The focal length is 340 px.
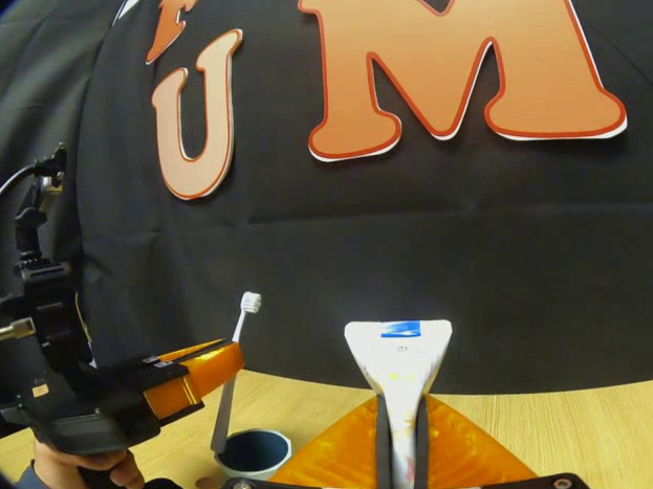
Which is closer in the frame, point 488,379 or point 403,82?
point 403,82

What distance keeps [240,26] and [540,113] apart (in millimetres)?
482

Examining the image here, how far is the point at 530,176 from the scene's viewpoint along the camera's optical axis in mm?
274

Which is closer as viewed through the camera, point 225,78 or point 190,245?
point 225,78

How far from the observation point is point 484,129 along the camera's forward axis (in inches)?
11.24

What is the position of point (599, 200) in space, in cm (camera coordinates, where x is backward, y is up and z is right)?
(-24.0, 5.1, 25.4)

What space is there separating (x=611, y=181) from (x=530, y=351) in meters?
0.23

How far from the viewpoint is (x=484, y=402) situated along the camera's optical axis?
1.144 ft

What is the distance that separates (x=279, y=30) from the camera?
392 millimetres

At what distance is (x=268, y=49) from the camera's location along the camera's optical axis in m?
0.41

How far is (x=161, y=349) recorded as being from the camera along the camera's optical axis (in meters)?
0.69

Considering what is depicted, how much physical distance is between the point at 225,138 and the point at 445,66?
0.34m

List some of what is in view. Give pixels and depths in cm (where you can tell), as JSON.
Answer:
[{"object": "blue-rimmed cup", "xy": [253, 450]}, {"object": "white toothpaste tube", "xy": [398, 363], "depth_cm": 13.6}, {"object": "wooden desktop", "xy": [624, 452], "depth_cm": 16.6}, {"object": "toothbrush", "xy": [224, 415]}]

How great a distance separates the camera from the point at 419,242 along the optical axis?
0.35m

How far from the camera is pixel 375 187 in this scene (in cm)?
36.7

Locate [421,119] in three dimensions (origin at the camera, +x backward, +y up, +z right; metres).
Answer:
(-0.316, 0.148, 0.093)

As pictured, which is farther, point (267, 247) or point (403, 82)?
point (267, 247)

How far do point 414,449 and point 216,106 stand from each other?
554 mm
